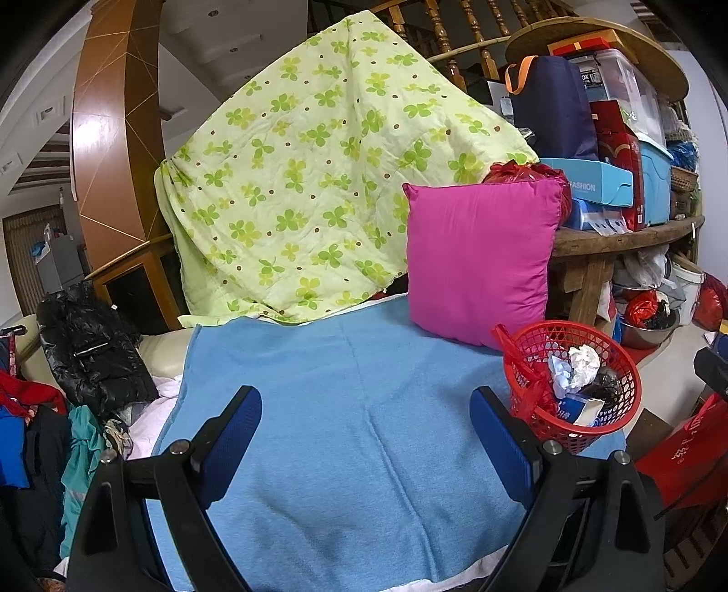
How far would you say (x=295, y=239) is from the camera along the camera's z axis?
1.10m

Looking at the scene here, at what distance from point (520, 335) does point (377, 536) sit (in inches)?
14.48

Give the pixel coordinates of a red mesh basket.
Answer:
(627, 391)

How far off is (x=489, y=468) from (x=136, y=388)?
36.28 inches

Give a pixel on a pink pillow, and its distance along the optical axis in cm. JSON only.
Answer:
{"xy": [477, 255], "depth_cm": 51.2}

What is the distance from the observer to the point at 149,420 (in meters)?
0.57

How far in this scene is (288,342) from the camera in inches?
32.40

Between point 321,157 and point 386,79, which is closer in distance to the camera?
point 386,79

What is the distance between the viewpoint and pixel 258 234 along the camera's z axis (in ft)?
3.50

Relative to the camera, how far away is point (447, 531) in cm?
27.3

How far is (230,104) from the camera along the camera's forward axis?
2.901 feet

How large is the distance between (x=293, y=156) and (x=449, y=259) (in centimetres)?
84.6

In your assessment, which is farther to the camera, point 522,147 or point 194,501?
point 522,147

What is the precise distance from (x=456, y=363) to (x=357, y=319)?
384mm

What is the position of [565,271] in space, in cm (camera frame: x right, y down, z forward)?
(48.9, -10.1, 54.4)

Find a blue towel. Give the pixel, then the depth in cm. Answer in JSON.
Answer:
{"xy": [355, 419], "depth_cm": 49.9}

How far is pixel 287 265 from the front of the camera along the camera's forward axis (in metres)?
1.08

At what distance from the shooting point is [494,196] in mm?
476

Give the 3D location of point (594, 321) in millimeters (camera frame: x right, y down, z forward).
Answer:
(687, 27, 624)

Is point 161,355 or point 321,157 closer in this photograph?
point 161,355

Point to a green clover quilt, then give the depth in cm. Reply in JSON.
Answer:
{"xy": [318, 182], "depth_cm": 106.2}

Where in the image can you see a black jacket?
[91, 350]
